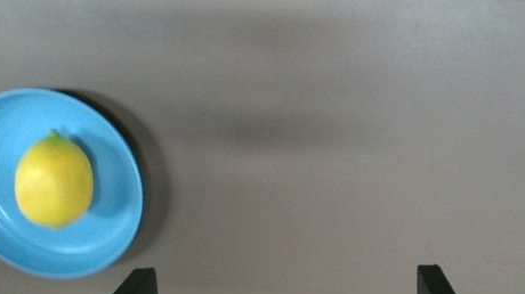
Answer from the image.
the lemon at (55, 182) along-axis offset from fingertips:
22.9 centimeters
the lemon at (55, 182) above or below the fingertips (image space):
Above
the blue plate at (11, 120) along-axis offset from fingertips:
28.1 centimeters
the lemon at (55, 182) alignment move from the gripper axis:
Left by 22.2 centimeters / down by 3.1 centimeters
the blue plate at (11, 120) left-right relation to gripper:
Left
